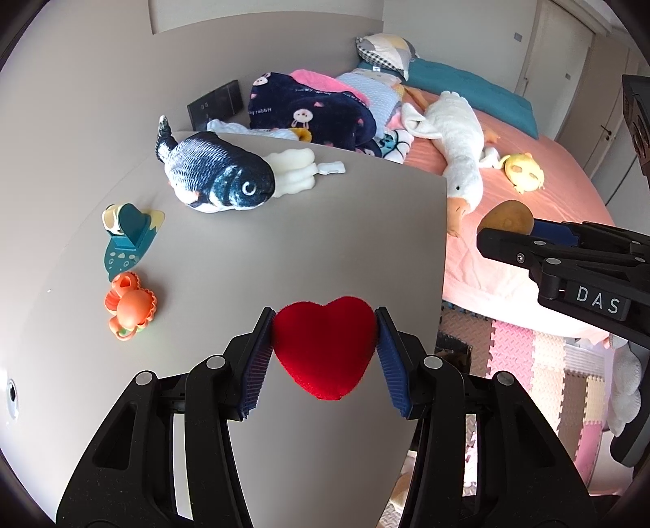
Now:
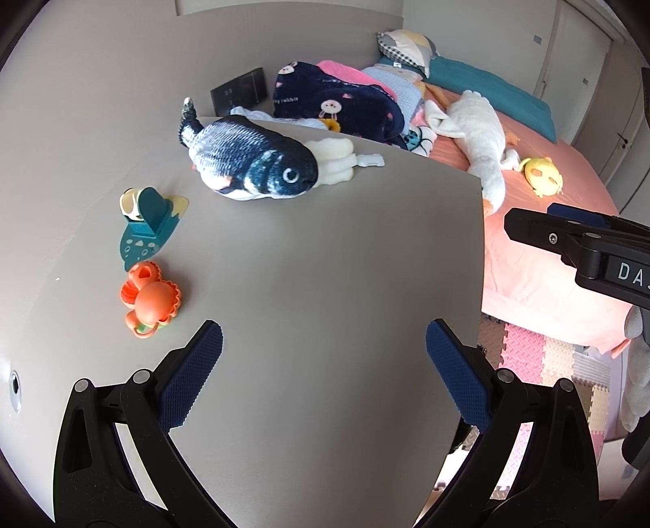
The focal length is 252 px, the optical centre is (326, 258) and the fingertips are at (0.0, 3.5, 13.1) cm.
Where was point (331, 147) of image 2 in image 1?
[292, 158]
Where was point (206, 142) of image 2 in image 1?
[178, 159]
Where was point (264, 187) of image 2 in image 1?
[227, 200]
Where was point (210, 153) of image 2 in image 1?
[180, 170]
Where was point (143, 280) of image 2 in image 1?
[124, 289]
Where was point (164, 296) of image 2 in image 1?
[142, 302]
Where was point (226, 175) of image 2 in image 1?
[194, 190]
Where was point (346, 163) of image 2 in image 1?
[306, 173]
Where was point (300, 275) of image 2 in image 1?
[262, 280]
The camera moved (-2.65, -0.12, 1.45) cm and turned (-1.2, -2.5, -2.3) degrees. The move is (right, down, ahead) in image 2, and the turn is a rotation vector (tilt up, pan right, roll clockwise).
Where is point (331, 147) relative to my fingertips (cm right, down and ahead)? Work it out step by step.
Match in image 1: (292, 158)
Lens distortion: too large to triangulate
Depth by eye ≈ 24.3 cm
Right of the camera ≈ 0.6 cm
Down from the camera ≈ -11.6 cm
From the fingertips = (right, down, depth) − fingertips = (0.6, -11.6, 24.3) − (0.0, 3.5, 13.1) = (0.6, -15.1, 11.2) cm
Between the fingers? no
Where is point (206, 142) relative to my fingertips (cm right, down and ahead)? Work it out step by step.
Match in image 1: (178, 159)
Lens distortion: too large to triangulate
Depth by eye ≈ 22.5 cm
Right of the camera ≈ -12.7 cm
Down from the camera ≈ -12.3 cm
From the fingertips = (right, down, depth) − fingertips = (-12.7, -12.3, 22.5) − (0.0, 3.5, 13.1) = (-12.7, -15.8, 9.4) cm
Between the fingers? no
